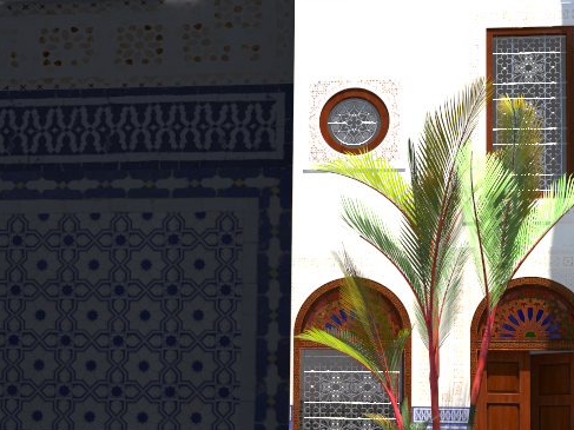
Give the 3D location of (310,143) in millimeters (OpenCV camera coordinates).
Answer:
(125, -394, 6072)

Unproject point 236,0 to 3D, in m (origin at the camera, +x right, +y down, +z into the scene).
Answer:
(-0.06, -0.24, 1.25)

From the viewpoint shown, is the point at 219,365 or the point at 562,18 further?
the point at 562,18

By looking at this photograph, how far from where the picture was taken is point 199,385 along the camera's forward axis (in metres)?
1.14

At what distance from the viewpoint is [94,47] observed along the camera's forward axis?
48.7 inches

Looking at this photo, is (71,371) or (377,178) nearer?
(71,371)

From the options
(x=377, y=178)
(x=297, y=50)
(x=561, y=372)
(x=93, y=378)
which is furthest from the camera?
(x=297, y=50)

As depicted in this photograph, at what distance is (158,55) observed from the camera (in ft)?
4.05

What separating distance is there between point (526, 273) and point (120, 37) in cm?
489

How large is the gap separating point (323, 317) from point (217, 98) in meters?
4.68

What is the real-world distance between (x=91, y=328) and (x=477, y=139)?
201 inches

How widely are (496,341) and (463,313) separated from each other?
230 millimetres

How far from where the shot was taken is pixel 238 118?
1.21 metres

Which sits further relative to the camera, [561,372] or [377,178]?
[561,372]

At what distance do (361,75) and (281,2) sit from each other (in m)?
4.96

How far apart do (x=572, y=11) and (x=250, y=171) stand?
5395 millimetres

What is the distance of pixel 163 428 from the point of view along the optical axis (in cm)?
112

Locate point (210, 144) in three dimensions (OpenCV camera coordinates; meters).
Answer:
(-0.09, -0.08, 1.21)

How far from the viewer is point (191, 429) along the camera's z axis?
1.12 meters

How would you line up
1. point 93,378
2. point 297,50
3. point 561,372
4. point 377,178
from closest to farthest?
point 93,378
point 377,178
point 561,372
point 297,50

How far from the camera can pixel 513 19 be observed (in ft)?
20.5

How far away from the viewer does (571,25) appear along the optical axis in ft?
20.4

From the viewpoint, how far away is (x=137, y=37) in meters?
1.24
